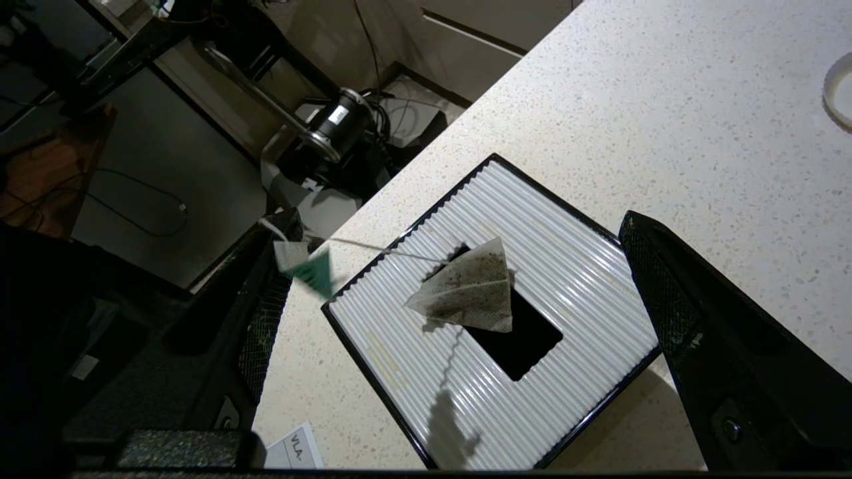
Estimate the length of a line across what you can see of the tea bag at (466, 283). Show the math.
Physical span ≈ 4.4 cm
Edges: (421, 283), (512, 284)
Span in pixels = √((512 − 421)² + (284 − 283)²) = 91 px
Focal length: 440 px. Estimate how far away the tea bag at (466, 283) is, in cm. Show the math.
Distance = focal length × physical span ÷ span in pixels = 440 × 4.4 ÷ 91 = 21.3 cm
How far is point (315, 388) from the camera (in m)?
0.387
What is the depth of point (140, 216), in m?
1.480
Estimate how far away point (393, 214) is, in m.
0.453
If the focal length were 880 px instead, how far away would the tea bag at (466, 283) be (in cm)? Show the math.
Distance = focal length × physical span ÷ span in pixels = 880 × 4.4 ÷ 91 = 42.5 cm
